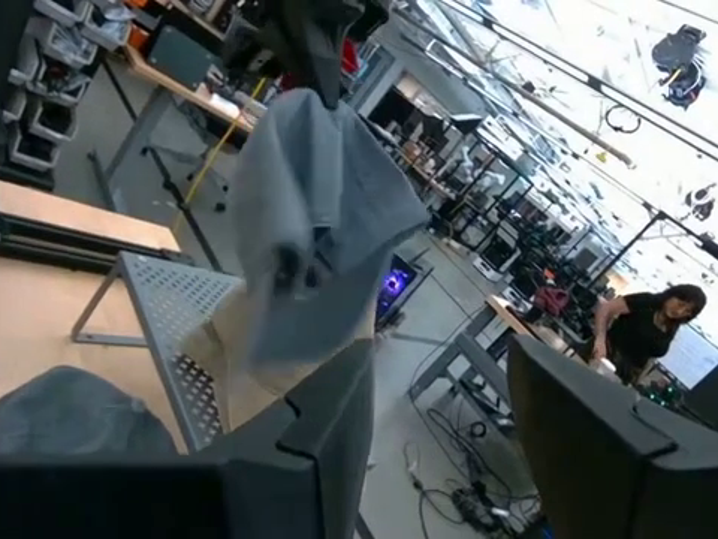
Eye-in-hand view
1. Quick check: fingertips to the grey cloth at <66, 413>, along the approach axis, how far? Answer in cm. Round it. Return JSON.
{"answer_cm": 25}
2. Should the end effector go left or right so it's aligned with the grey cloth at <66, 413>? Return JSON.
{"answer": "left"}
